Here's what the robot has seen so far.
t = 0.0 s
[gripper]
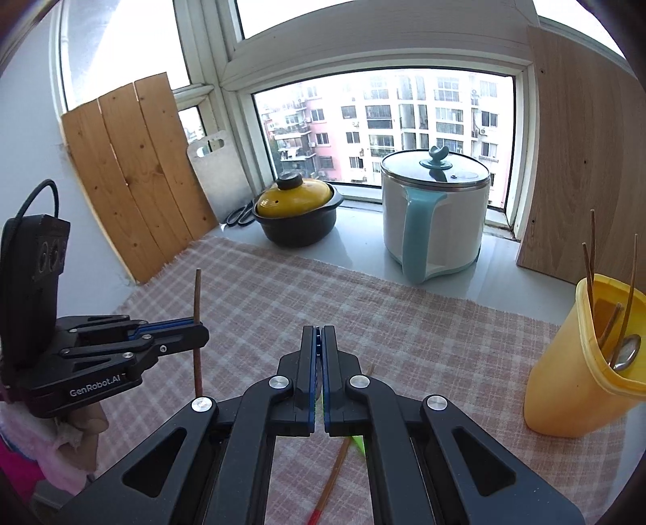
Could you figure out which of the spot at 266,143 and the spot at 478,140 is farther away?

The spot at 266,143

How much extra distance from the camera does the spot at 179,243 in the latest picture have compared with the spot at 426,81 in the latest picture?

202 millimeters

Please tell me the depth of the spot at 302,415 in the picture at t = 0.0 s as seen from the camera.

68 millimeters

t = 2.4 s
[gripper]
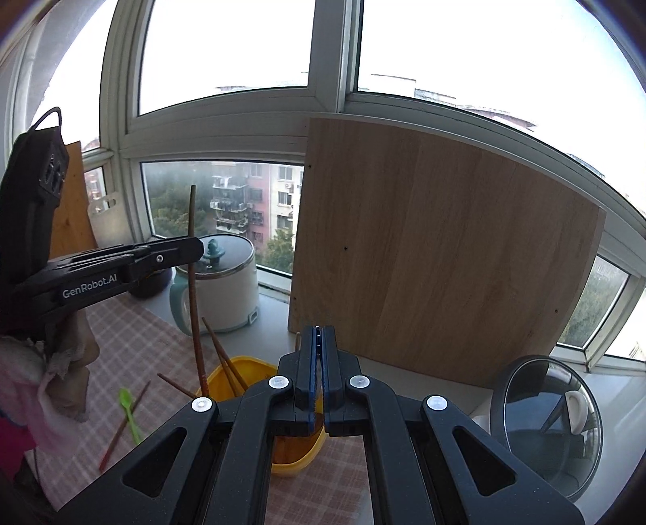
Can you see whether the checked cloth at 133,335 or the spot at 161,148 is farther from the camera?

The spot at 161,148

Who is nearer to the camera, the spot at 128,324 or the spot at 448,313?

The spot at 448,313

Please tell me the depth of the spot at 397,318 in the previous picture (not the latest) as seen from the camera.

306 millimeters

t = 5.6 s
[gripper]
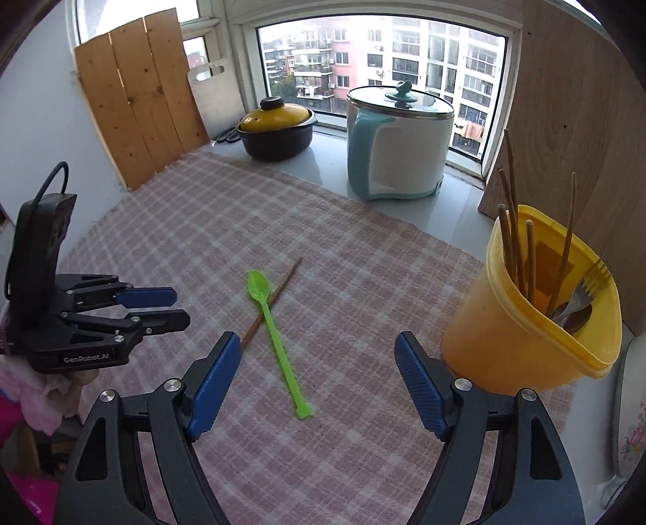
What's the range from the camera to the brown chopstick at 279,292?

284 millimeters

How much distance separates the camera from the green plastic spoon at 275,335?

247 millimeters

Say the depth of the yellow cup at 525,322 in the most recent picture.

100 millimeters

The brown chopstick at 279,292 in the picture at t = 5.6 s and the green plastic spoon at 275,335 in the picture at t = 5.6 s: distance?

55 millimeters

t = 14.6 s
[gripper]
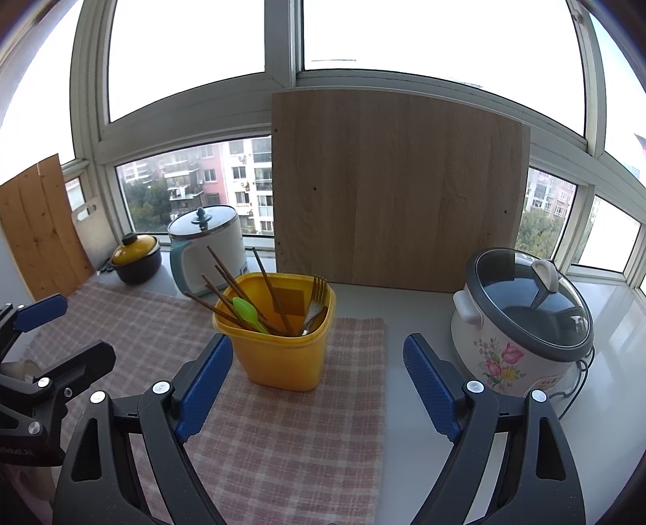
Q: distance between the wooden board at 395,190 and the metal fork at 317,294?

263 millimeters

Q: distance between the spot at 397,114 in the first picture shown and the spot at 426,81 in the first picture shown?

99 millimeters

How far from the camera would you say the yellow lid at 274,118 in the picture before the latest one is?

409 millimeters

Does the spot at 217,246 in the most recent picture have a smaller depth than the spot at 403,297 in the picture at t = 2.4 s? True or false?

False

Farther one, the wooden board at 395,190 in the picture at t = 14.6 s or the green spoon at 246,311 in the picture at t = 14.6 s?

The wooden board

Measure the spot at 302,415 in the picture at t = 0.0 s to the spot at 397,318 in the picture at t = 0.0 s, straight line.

262 millimeters

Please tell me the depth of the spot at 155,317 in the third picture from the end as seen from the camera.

490 millimeters

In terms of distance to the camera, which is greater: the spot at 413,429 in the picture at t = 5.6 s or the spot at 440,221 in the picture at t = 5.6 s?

The spot at 440,221 in the picture at t = 5.6 s

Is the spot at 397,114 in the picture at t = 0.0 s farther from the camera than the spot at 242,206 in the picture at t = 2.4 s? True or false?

False

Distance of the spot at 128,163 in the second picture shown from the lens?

593 millimeters

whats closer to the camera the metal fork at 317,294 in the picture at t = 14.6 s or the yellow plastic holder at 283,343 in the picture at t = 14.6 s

The yellow plastic holder

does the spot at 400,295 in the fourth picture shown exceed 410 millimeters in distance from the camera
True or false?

True

